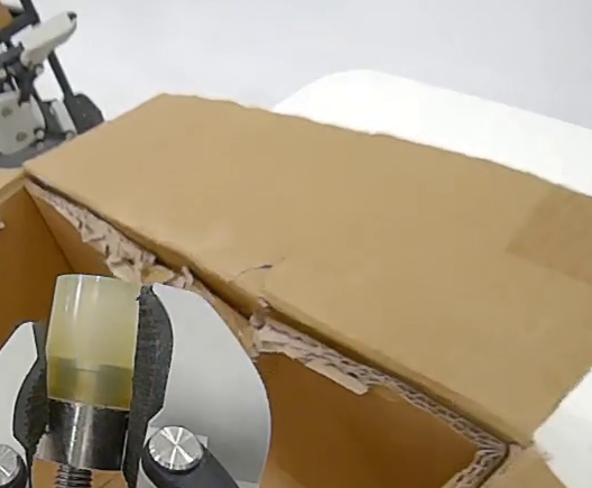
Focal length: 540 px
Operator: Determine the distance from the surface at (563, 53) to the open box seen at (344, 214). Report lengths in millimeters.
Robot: 1765
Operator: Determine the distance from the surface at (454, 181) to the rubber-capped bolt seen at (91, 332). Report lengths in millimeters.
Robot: 168
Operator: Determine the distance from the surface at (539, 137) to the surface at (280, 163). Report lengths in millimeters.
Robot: 304
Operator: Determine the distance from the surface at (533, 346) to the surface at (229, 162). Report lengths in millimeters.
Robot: 157
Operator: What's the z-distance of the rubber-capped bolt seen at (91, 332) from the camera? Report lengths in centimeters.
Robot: 11.0
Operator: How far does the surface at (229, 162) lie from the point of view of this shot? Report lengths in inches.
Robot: 11.0
